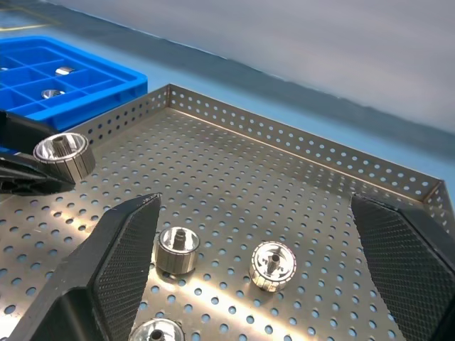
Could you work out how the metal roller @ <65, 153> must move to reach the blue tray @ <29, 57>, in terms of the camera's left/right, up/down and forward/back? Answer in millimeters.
left by 189 mm, then up by 161 mm, then forward by 229 mm
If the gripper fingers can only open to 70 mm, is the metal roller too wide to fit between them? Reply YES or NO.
NO
